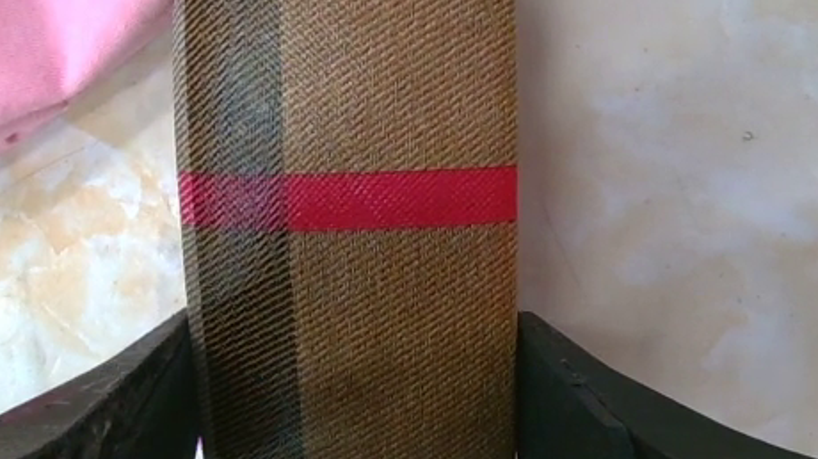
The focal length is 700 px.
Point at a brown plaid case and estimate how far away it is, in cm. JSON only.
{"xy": [347, 11], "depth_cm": 11.0}
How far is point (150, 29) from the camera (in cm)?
13.3
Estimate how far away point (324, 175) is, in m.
0.113
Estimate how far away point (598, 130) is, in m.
0.140
